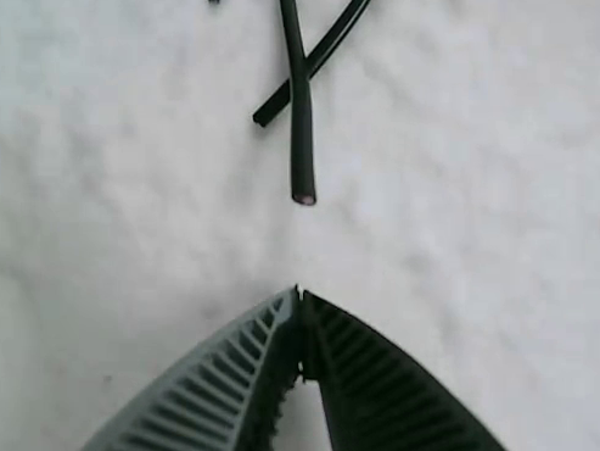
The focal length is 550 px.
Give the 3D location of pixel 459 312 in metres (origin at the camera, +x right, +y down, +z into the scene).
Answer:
(0.036, 0.019, 0.124)

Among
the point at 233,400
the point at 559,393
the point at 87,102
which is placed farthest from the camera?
the point at 87,102

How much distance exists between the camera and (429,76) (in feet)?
0.416

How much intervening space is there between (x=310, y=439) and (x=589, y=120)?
0.095 meters

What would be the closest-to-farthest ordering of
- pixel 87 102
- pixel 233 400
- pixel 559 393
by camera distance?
pixel 233 400 → pixel 559 393 → pixel 87 102

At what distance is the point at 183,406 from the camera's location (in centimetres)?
9.5

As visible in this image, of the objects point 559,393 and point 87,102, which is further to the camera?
point 87,102

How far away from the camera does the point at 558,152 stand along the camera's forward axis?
12.2 cm

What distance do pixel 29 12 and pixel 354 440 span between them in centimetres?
13.3

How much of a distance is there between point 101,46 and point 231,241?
61 mm

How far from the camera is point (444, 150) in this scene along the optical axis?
0.126 meters

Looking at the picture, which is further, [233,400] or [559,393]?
[559,393]

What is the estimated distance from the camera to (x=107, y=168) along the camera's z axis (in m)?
0.140

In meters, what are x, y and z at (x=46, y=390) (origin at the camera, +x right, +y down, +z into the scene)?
(-0.061, 0.040, 0.140)

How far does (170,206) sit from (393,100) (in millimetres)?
60

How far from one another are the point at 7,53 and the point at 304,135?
88 millimetres

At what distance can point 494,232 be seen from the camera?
123 millimetres

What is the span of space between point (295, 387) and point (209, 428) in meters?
0.039

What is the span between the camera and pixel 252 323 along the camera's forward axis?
115 mm

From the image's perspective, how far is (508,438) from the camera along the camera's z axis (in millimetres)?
122

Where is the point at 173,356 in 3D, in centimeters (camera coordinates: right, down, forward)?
(-3.0, 3.1, 13.5)

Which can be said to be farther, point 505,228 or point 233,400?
point 505,228

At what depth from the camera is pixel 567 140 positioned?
0.122m
